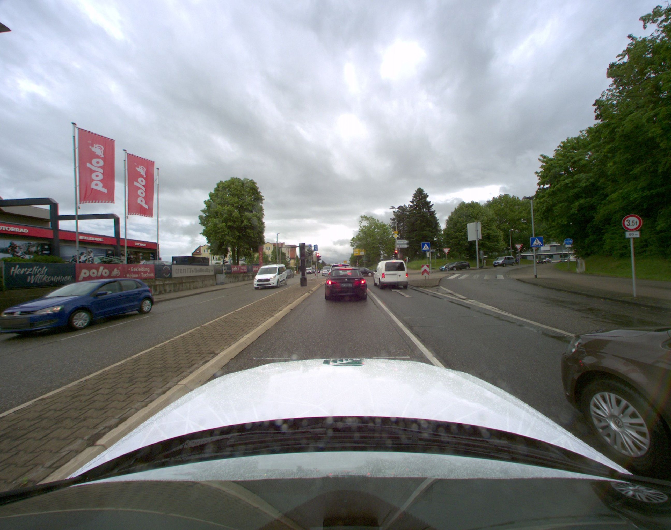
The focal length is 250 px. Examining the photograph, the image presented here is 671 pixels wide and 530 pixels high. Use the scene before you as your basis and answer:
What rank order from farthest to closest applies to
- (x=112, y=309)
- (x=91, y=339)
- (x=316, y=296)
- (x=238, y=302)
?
(x=316, y=296) → (x=238, y=302) → (x=112, y=309) → (x=91, y=339)

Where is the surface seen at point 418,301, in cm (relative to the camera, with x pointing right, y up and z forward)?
(319, -151, 1019)

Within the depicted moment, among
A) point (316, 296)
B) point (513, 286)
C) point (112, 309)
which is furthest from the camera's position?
point (513, 286)

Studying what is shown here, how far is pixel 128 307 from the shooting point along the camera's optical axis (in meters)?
8.90

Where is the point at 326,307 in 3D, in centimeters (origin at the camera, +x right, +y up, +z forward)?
(-52, -160, 924)

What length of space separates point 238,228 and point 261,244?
4953mm

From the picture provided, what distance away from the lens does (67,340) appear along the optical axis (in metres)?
6.03

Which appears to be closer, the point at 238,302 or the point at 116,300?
the point at 116,300

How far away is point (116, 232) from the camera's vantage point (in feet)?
107

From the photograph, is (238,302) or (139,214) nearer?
(238,302)

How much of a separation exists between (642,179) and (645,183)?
14.3 inches

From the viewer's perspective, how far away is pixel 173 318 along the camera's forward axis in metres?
8.33

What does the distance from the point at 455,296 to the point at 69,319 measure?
1374 centimetres

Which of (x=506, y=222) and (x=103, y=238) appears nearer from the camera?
(x=103, y=238)

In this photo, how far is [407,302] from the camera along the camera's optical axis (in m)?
10.0

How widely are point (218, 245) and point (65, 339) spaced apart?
133 ft

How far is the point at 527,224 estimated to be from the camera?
6946cm

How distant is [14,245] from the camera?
22614 millimetres

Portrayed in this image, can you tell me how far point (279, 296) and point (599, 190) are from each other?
2954 cm

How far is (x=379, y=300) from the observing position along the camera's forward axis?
10.9 meters

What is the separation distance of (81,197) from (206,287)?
37.0 ft

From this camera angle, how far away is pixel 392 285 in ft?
52.3

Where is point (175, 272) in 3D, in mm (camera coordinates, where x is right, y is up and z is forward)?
(-12677, -705, 19344)
